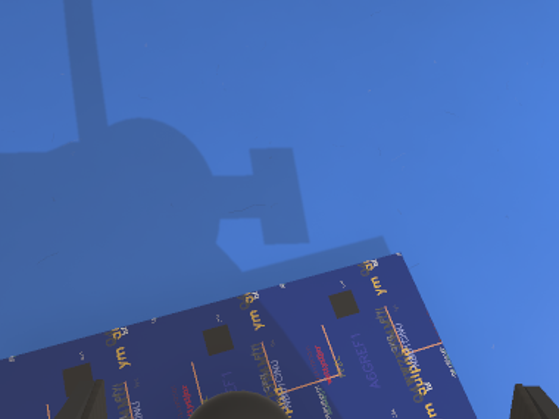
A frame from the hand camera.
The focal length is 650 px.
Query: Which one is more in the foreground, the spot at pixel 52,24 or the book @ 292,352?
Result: book @ 292,352
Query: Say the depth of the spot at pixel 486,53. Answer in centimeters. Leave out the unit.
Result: 51.5
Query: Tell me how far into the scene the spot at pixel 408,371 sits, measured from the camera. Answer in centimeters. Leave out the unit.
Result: 35.7
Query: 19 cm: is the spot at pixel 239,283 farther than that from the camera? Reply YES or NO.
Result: YES
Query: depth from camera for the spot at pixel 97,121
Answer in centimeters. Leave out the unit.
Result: 44.1
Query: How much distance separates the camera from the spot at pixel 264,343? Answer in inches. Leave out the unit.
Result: 14.0
